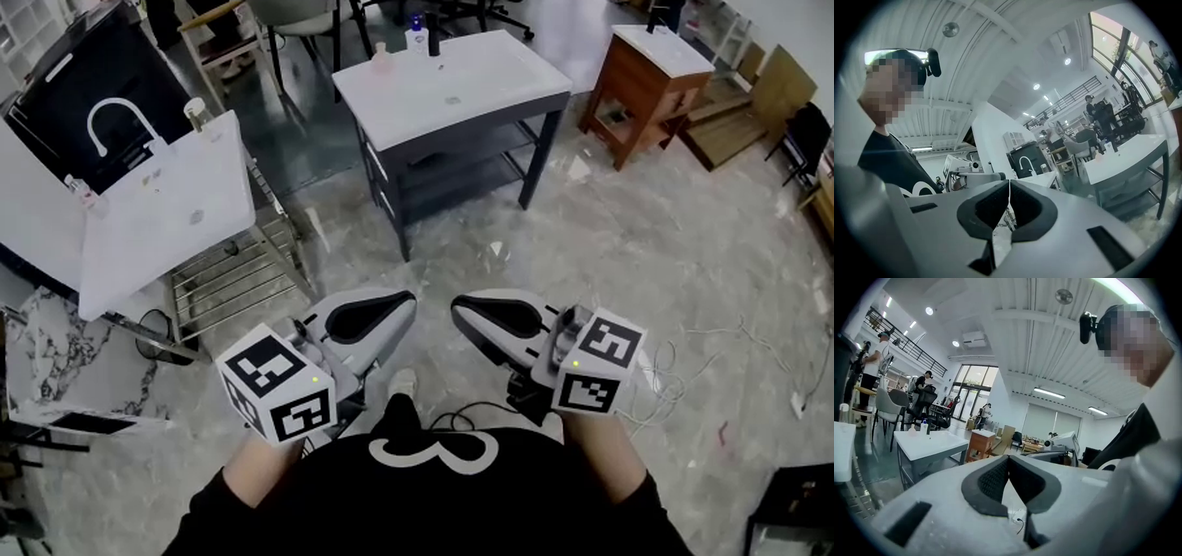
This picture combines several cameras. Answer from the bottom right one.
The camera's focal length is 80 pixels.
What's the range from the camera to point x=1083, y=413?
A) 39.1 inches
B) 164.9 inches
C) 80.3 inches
B) 164.9 inches

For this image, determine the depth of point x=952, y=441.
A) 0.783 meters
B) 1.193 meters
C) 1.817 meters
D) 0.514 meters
A) 0.783 meters

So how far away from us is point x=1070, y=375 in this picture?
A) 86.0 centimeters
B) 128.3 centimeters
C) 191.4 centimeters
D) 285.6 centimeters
C) 191.4 centimeters

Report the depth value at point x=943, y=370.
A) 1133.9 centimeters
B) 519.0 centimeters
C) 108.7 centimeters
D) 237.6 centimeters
B) 519.0 centimeters

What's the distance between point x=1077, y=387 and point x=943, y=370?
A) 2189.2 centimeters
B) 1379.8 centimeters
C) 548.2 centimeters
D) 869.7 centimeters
D) 869.7 centimeters

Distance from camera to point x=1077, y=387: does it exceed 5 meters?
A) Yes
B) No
B) No

